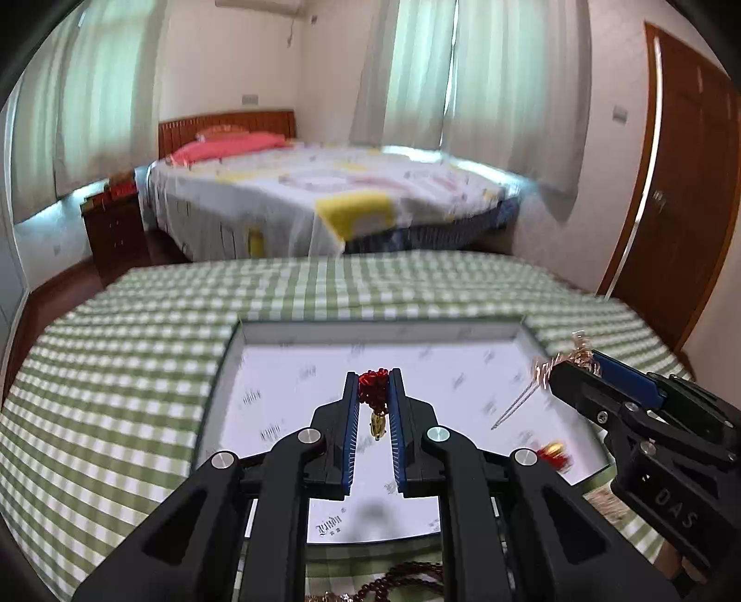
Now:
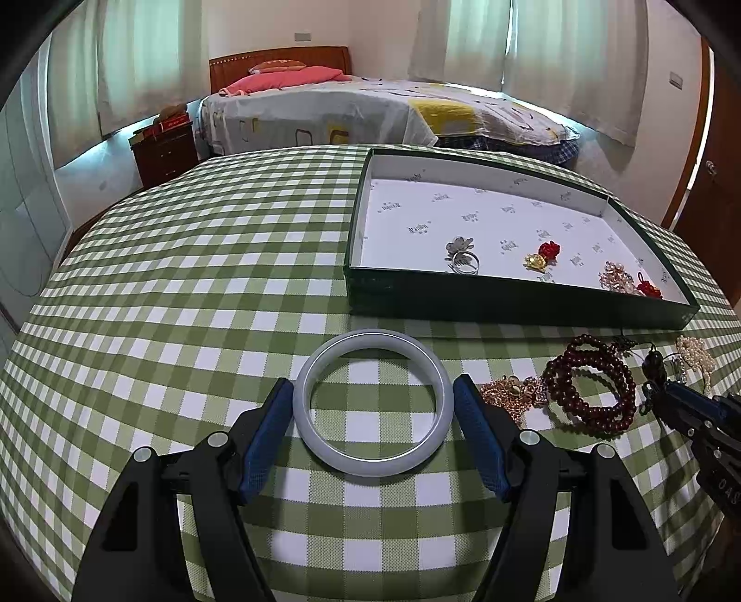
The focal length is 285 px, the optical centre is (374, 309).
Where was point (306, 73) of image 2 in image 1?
[248, 142]
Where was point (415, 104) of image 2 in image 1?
[322, 208]
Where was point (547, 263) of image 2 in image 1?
hidden
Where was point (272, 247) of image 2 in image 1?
[153, 447]
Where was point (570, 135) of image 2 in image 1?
[509, 194]
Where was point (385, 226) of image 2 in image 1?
[240, 431]
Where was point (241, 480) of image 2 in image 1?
on the gripper
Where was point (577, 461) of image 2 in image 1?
on the gripper
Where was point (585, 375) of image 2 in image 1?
[411, 586]
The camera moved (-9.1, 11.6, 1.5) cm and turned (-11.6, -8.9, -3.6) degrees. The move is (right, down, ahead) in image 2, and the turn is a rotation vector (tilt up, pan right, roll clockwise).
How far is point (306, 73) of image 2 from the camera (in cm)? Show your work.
In image 1: (248, 142)
Lens distortion: too large to triangulate
Estimated depth: about 148.3 cm
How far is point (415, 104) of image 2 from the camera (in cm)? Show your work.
In image 1: (322, 208)
Lens distortion: too large to triangulate
Estimated depth: about 45.3 cm
